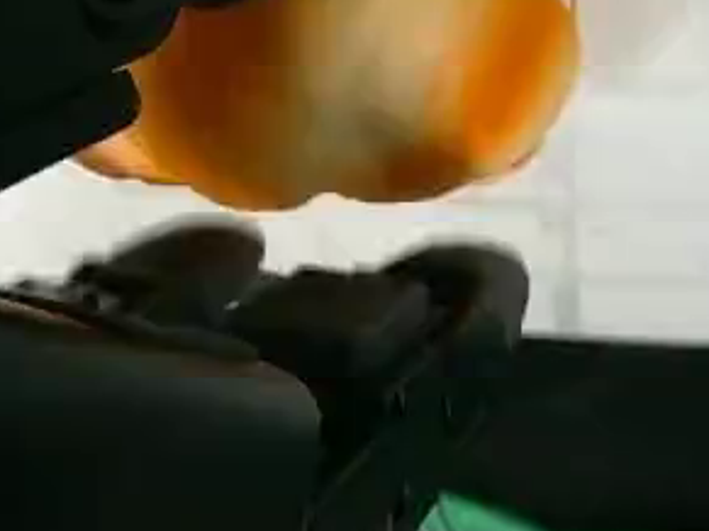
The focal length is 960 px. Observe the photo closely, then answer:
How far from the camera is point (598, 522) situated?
78.0 centimetres

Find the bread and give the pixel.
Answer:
[376, 79]

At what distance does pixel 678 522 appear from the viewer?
764 mm

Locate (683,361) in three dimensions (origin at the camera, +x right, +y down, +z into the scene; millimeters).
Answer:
(252, 73, 751)

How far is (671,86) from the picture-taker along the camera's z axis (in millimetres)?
212

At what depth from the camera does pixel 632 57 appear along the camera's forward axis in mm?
201

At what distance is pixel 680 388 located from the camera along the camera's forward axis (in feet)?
2.46

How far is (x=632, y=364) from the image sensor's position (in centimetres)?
76.3

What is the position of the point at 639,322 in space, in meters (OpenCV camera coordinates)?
(0.132, 0.026, 0.451)

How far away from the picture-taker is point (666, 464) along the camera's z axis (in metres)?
0.76

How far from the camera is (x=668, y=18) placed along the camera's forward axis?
0.601 ft
